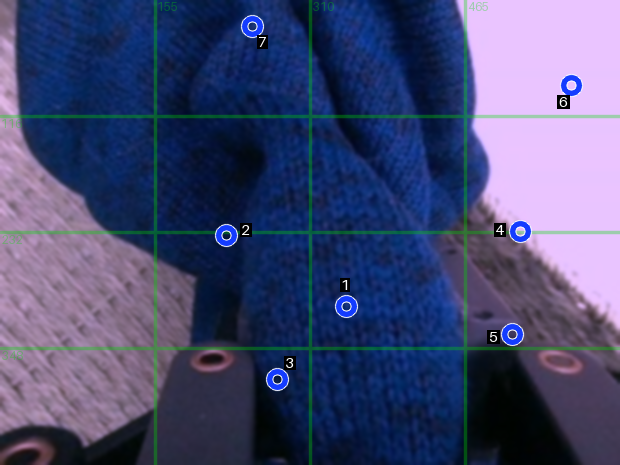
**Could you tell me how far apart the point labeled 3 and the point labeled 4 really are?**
Around 11.4 cm.

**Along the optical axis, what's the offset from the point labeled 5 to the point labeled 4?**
Depth difference is 8.1 cm.

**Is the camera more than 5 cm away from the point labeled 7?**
yes

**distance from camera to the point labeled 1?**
Around 7.3 cm.

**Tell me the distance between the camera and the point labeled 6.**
30.4 cm.

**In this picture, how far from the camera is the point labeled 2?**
10.8 cm or so.

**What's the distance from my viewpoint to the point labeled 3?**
The depth is 7.2 cm.

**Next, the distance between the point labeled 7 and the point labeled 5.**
Straight line: 7.1 cm.

